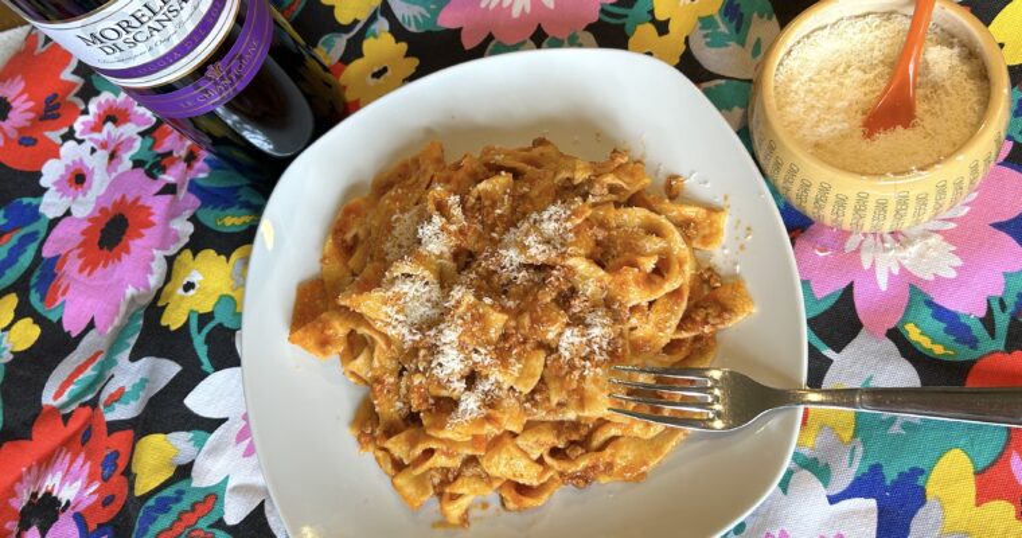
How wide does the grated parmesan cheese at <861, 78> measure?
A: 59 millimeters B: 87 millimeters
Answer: B
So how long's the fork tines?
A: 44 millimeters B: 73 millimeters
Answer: A
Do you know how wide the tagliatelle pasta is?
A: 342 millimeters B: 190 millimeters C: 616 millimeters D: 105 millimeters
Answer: B
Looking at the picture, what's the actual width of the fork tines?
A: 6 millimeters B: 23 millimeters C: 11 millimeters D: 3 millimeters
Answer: B
